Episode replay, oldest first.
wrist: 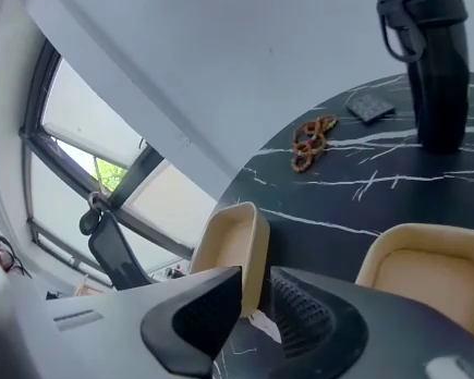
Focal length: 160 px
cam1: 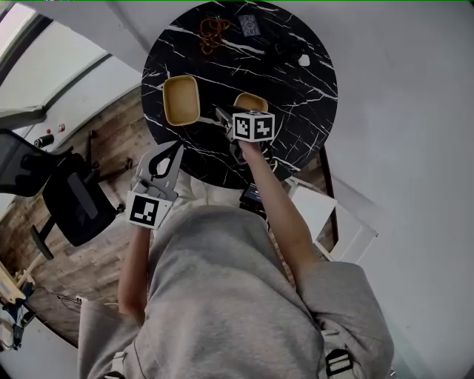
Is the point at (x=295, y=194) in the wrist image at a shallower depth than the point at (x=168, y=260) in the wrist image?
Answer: yep
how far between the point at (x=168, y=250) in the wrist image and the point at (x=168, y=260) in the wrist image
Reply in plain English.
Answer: roughly 26.5 cm
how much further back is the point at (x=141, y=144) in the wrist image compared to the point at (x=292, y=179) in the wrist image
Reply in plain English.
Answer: by 82.5 cm
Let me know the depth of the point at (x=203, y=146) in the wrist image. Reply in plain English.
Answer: Estimated at 48.3 cm.
